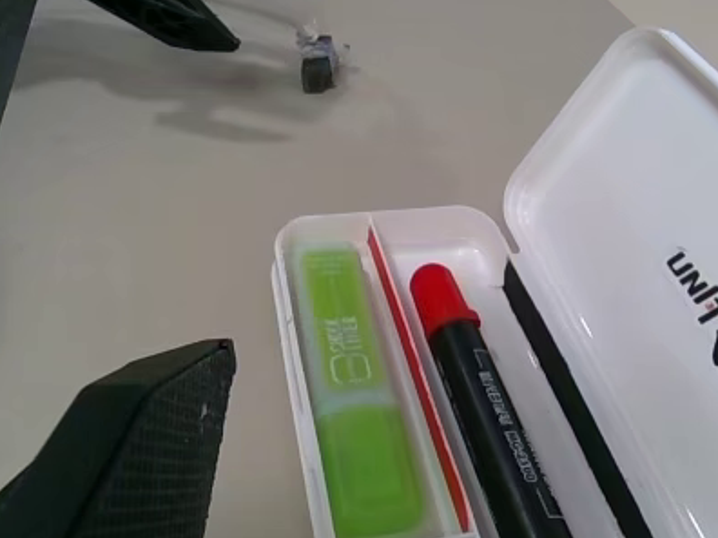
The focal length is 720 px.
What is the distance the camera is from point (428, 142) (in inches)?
14.10

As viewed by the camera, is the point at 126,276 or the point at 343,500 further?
the point at 126,276

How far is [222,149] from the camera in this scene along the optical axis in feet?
1.13

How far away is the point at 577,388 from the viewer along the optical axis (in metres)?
0.23

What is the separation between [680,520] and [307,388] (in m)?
0.12

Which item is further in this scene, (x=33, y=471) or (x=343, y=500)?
(x=343, y=500)

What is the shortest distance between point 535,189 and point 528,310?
5.2cm

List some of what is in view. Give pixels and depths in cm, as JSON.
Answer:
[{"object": "red marker", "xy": [494, 430], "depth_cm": 21.5}, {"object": "lime-green highlighter", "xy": [358, 386], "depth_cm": 22.1}]

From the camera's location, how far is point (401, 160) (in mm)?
346

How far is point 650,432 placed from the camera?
22.1 cm

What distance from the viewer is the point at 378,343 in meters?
0.24

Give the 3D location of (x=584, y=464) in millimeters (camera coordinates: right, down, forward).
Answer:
(73, 64, 223)

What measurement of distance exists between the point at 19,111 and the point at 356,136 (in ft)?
0.53

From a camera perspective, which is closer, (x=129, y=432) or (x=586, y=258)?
(x=129, y=432)

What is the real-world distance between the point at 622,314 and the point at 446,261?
0.08m

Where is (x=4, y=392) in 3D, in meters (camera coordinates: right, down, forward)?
(-0.112, 0.040, 0.234)

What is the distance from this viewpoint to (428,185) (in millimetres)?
331

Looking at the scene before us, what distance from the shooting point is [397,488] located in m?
0.20
